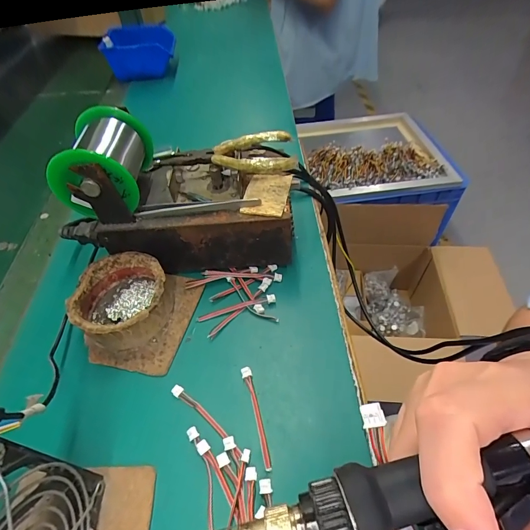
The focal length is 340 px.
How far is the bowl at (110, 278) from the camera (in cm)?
31.1
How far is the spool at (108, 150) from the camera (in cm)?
30.7
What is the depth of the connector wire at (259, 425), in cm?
26.0
